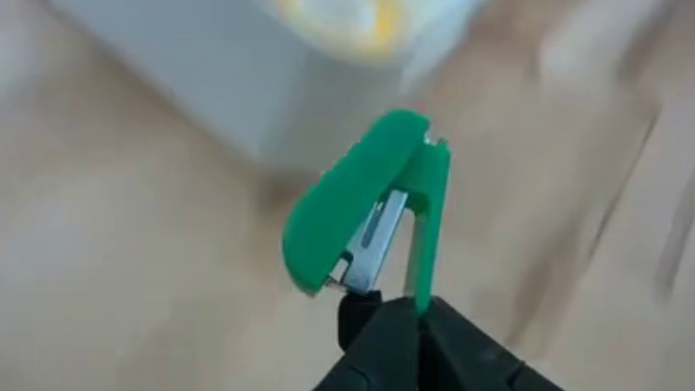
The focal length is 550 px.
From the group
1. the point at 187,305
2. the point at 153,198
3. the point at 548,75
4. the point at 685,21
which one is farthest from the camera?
the point at 685,21

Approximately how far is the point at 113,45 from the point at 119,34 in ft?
0.04

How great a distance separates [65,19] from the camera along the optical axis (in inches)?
9.83

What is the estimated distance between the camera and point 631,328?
0.807 ft

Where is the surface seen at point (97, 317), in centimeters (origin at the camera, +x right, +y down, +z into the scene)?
(-8.1, 3.9, 17.7)

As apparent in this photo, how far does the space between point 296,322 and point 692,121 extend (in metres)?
0.33

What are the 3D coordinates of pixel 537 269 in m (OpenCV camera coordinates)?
(0.088, 0.034, 0.249)

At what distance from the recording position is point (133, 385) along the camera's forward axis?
168 mm

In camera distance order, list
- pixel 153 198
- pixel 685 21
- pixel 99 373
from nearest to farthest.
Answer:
pixel 99 373 → pixel 153 198 → pixel 685 21

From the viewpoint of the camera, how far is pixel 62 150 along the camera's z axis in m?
0.21

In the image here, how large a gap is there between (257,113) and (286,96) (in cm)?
2.0

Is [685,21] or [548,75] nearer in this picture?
[548,75]

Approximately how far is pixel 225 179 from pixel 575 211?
17.7 cm

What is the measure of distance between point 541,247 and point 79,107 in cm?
21.1

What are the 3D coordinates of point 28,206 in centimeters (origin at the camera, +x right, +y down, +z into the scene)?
(-11.0, 0.4, 19.3)

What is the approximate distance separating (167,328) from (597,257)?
0.20 m

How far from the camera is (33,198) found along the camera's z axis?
0.639ft

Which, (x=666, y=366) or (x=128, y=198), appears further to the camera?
(x=666, y=366)

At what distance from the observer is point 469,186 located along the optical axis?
0.876ft

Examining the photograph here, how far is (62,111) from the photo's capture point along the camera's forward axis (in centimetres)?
22.1

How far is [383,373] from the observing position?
72 millimetres

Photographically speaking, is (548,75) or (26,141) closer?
(26,141)

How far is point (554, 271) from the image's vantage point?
0.827ft
